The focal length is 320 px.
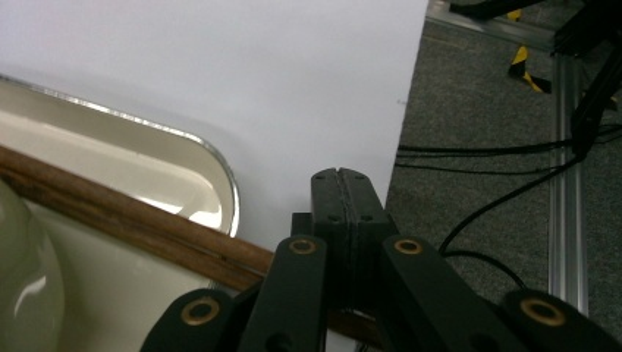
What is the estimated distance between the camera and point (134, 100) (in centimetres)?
13.7

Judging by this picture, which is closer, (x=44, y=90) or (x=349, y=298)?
(x=349, y=298)

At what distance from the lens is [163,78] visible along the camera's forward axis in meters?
0.142

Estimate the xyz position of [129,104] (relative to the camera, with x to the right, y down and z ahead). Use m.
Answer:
(-0.078, -0.031, 0.136)

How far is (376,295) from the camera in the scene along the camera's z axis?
0.257ft

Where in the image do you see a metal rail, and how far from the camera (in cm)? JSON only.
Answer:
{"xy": [568, 184], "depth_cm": 83.7}

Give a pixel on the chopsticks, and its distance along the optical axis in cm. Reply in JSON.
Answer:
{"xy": [132, 223], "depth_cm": 9.1}

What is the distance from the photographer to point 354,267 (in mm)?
78

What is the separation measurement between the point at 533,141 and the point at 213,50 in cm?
97.7

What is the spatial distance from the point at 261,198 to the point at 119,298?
0.197ft

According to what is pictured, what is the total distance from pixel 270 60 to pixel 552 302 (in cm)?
13.5

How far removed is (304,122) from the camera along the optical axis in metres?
0.139

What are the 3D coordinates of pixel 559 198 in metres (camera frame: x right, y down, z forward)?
(0.650, 0.060, 0.823)

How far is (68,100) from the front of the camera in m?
0.116

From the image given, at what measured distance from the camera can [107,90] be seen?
0.453ft

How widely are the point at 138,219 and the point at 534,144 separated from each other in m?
1.028

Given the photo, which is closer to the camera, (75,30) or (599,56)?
(75,30)

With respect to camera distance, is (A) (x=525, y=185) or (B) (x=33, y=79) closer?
(B) (x=33, y=79)

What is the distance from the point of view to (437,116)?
2.877 ft
